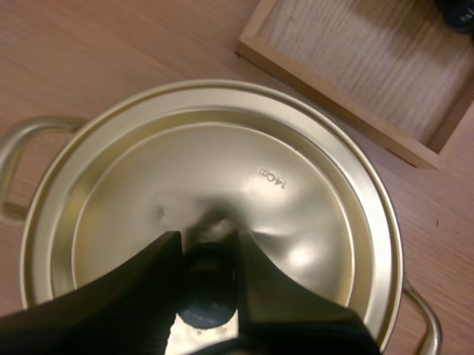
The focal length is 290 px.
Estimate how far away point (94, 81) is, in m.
0.201
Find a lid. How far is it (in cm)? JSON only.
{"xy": [187, 149], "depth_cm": 14.1}
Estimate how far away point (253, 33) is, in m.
0.184
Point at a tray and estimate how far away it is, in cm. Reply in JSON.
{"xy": [382, 64], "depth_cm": 19.8}
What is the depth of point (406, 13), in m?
0.196
